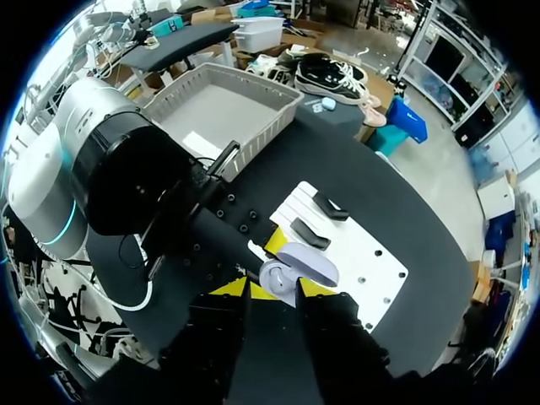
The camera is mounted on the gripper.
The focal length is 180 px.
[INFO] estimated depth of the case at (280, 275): 0.115 metres.
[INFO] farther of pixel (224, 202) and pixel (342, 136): Pixel (342, 136).
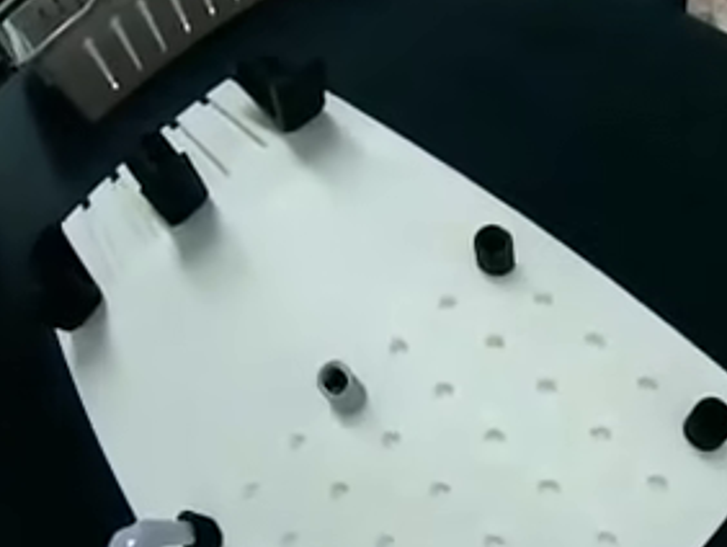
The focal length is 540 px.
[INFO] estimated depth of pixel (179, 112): 0.302 metres.
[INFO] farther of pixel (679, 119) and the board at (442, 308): Pixel (679, 119).
